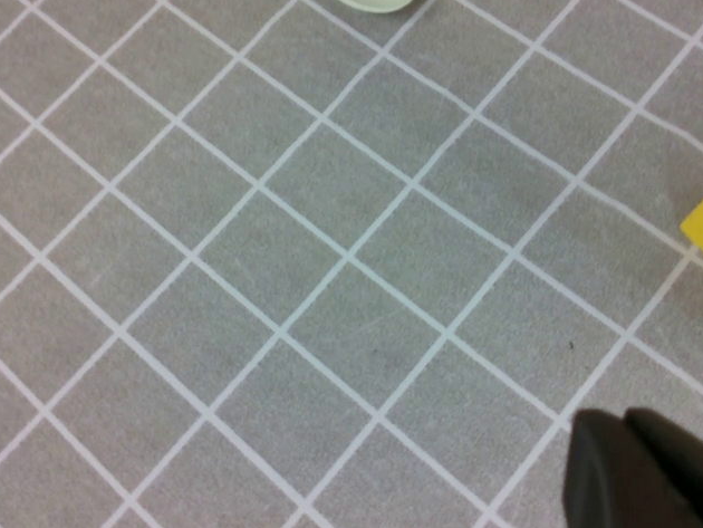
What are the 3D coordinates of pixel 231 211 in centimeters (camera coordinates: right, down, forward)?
(-4.8, -2.1, 27.1)

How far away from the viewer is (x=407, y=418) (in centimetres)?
23.7

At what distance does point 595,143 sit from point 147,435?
20.1 cm

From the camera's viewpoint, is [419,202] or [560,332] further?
[419,202]

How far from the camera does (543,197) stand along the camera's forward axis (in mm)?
259

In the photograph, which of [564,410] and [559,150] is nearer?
[564,410]

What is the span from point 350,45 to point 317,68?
1.8 centimetres

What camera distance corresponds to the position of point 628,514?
8.3cm

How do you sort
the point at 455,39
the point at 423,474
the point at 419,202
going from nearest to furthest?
the point at 423,474 → the point at 419,202 → the point at 455,39

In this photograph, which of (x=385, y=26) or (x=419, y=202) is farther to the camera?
(x=385, y=26)

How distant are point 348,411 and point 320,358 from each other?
0.86 inches

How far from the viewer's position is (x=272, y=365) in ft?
0.82

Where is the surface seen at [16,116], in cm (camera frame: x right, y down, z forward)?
(-14.5, -6.4, 29.6)

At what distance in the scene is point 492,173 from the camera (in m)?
0.27

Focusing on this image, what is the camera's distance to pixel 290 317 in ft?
0.83

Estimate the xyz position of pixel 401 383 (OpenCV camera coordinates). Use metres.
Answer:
(0.018, 0.043, 0.242)

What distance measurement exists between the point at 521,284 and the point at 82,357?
0.17 metres

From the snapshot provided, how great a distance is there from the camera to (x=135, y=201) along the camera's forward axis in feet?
0.91

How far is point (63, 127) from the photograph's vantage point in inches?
11.48

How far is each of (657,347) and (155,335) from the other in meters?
0.18

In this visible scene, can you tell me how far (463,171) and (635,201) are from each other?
6.4 centimetres

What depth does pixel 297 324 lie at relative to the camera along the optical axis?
0.829 feet

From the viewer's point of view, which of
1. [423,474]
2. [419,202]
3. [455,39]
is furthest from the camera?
[455,39]
